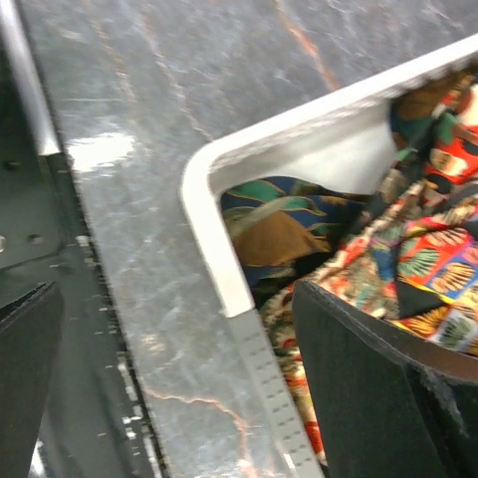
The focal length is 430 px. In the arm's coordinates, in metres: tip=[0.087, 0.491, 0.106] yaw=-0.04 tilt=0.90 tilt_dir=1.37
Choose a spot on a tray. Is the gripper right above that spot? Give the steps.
Tray: pixel (323, 143)
Where the gripper would land: (145, 269)
Gap right in the image: about 0.107 m
Gap up in the image: about 0.074 m
Image right, in the arm's axes = (cos(yaw), sin(yaw)) = (cos(-0.04), sin(-0.04)) = (0.999, -0.040)
Image up, in the arm's axes = (-sin(yaw), cos(yaw)) = (0.040, 0.999)
Move = gap right * image right + gap up * image up = 0.107 * (0.999, -0.040) + 0.074 * (0.040, 0.999) = (0.110, 0.070) m
Goal = tip + move = (0.087, 0.491) + (0.110, 0.070) = (0.197, 0.561) m
Length of the move = sqrt(0.110^2 + 0.070^2) = 0.130 m
Lined up (within 0.02 m)? 0.130 >= 0.02, so no
